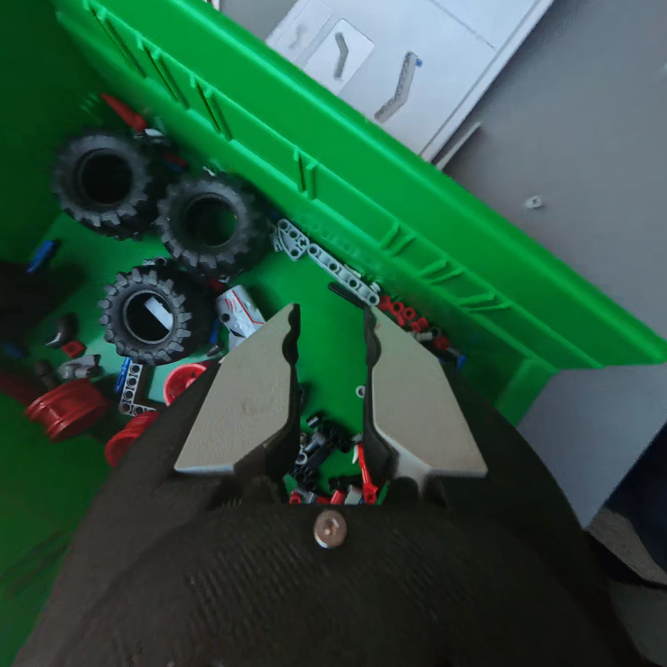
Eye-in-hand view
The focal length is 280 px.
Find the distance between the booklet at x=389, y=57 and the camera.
0.176 meters
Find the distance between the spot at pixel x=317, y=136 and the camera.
0.093 meters
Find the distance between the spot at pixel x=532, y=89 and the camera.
0.186 meters
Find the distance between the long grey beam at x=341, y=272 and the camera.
0.175 meters
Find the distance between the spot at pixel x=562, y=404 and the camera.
0.191 meters
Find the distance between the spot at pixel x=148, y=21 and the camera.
0.094 meters
